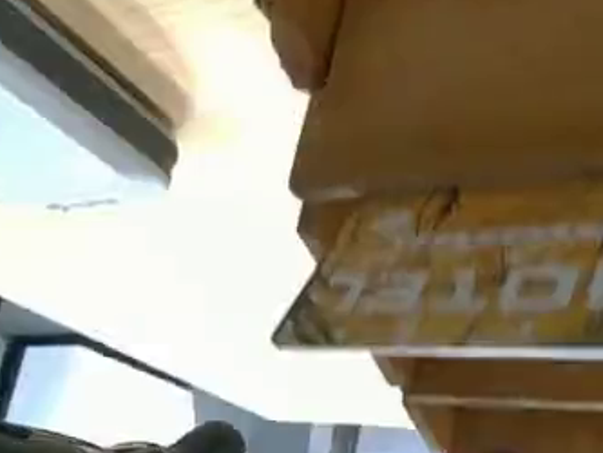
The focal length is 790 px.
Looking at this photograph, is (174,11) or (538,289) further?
(174,11)

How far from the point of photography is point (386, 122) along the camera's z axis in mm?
135

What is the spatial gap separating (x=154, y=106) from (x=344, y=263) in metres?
0.186

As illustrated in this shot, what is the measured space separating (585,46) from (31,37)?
17.6 cm

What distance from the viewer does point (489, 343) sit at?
3.55 inches

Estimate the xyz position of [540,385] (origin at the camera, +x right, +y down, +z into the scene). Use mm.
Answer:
(49, 32, 156)

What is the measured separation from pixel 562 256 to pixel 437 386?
0.077 m

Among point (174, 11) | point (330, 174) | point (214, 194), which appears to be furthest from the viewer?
point (214, 194)

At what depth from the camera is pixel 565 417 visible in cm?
17.4

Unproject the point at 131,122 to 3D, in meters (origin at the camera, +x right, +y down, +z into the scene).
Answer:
(-0.058, -0.035, 0.274)

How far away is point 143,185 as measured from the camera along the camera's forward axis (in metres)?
0.283

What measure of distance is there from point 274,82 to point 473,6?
129 millimetres

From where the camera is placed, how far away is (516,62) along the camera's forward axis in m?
0.126

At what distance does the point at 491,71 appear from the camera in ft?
0.420

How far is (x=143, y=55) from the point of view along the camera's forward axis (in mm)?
263

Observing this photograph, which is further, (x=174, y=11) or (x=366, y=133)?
(x=174, y=11)

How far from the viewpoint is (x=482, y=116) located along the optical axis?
0.124 metres

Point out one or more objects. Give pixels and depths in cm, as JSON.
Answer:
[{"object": "card", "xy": [509, 285], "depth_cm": 9.8}]
